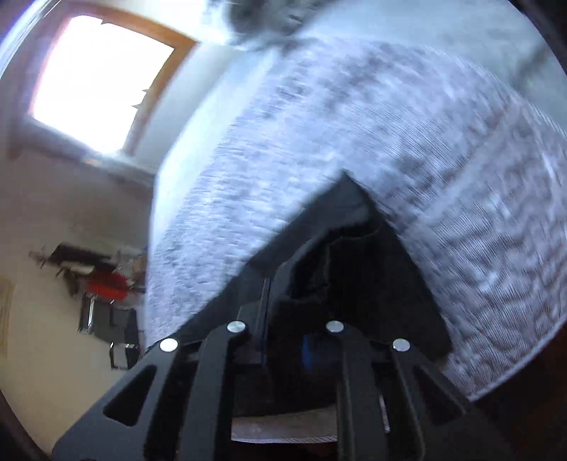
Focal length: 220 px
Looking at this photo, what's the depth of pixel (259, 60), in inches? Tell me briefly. Close to 30.3 in.
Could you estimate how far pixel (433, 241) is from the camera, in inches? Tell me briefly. Maybe 6.4 in.
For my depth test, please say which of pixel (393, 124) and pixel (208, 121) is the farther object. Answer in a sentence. Pixel (208, 121) lies farther out.
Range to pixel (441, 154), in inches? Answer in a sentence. I'd say 6.3 in.
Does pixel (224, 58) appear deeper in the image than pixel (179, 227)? Yep
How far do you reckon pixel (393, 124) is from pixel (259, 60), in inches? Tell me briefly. Estimated: 36.1 in.
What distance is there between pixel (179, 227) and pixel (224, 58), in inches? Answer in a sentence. I'd say 65.8 in.
